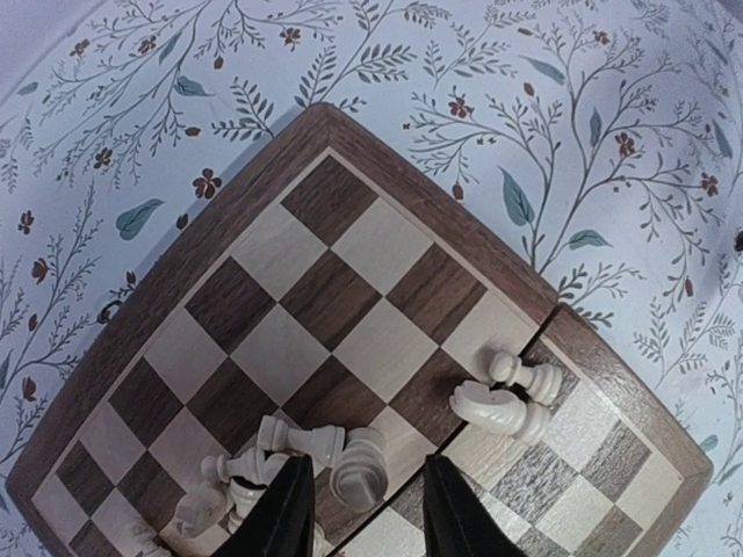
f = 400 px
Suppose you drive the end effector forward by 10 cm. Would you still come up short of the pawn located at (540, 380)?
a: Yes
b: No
b
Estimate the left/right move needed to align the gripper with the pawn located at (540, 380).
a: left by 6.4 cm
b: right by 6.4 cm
b
